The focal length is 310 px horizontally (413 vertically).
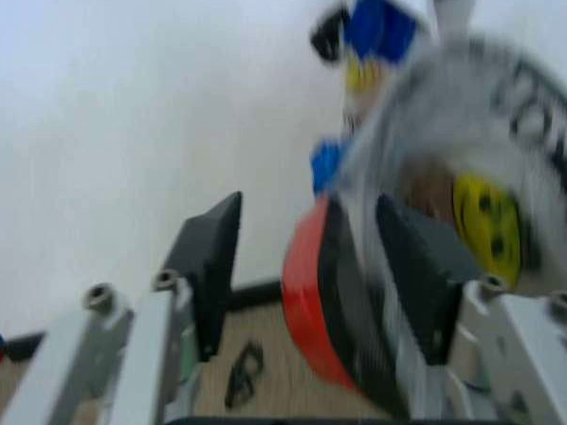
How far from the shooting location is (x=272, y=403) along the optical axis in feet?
1.761

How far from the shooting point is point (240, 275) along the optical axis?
630mm

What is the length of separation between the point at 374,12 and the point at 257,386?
0.489m

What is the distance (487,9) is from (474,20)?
0.068ft

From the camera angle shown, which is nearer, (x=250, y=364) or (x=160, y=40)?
(x=160, y=40)

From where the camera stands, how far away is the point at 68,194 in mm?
505

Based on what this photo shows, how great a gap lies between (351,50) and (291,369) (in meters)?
0.421

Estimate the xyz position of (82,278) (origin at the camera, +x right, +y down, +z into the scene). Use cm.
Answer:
(-37.8, 9.4, 57.9)

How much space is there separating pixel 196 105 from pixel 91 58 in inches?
5.73

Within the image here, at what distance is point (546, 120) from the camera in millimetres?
236

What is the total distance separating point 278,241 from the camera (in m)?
0.606

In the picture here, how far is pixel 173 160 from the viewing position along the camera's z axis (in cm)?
50.4

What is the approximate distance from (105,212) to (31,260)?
0.161 meters

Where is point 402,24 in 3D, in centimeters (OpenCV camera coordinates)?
(15.0, -17.8, 38.9)

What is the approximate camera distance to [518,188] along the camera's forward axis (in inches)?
10.41

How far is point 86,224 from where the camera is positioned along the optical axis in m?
0.532

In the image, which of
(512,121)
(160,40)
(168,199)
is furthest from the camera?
(168,199)

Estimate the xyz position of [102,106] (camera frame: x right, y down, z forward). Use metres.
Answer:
(-0.266, -0.116, 0.453)

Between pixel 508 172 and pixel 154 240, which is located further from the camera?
pixel 154 240

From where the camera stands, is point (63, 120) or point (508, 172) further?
point (63, 120)

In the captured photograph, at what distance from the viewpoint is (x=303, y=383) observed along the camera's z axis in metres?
0.552

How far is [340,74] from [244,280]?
1.154 feet

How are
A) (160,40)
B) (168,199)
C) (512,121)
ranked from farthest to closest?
(168,199) → (160,40) → (512,121)
